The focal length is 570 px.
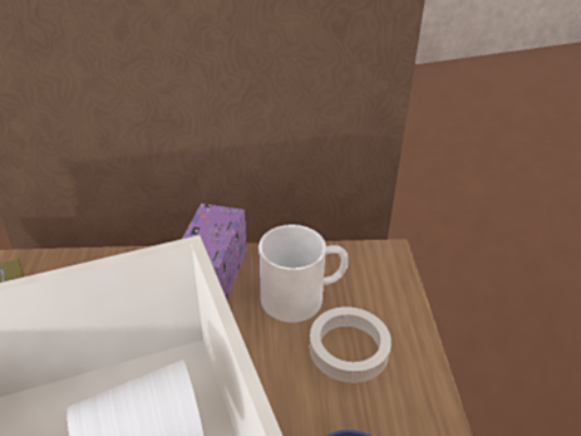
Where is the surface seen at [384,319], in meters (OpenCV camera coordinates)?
(0.126, 0.137, 0.791)

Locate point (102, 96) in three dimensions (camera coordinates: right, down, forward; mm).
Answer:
(-295, -191, 879)

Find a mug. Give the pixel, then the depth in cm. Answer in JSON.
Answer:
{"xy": [295, 284], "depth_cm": 73.8}

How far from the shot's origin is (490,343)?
176.9 cm

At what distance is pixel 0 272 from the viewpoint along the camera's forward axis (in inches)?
30.15

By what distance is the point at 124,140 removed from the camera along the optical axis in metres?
0.932

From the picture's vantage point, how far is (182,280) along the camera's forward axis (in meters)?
0.675

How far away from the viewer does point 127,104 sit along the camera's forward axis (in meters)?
0.892

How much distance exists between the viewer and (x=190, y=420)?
0.507 m

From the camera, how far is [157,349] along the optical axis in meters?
0.732

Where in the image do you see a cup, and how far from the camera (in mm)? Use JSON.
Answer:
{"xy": [136, 420], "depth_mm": 499}

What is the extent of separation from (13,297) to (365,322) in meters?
0.430

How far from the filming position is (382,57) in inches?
34.32
